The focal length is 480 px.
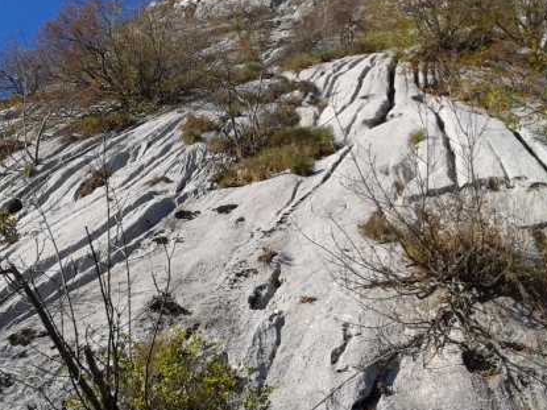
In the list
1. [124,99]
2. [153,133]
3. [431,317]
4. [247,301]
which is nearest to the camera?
[431,317]

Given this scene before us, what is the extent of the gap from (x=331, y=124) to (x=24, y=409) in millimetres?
6392

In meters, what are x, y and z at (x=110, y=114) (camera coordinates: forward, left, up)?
(10.37, 3.63, 2.02)

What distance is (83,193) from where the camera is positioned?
7580mm

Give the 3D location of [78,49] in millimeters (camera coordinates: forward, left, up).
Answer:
(11202, 4703, 3749)

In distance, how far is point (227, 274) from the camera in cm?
500

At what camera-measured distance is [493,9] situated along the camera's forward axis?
9.35m

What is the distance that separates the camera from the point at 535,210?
467 centimetres

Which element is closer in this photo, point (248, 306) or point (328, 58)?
point (248, 306)

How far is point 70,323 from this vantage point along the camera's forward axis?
15.4 feet

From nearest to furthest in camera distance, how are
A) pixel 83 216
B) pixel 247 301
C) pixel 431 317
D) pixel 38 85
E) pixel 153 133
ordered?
pixel 431 317
pixel 247 301
pixel 83 216
pixel 153 133
pixel 38 85

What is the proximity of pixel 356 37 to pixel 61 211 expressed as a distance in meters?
11.6

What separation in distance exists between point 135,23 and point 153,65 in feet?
5.64

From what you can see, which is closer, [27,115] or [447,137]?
[447,137]

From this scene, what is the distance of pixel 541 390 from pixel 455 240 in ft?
3.98

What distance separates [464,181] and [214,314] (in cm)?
300

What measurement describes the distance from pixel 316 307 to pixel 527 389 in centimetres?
169

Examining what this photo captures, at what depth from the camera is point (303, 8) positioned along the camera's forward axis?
65.3ft

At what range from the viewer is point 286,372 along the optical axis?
383 centimetres

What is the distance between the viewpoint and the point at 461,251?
12.9 ft

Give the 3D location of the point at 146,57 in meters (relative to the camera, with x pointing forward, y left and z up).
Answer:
(10.92, 2.95, 3.44)

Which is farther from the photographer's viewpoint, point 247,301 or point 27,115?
point 27,115

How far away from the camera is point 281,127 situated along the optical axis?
8375 mm
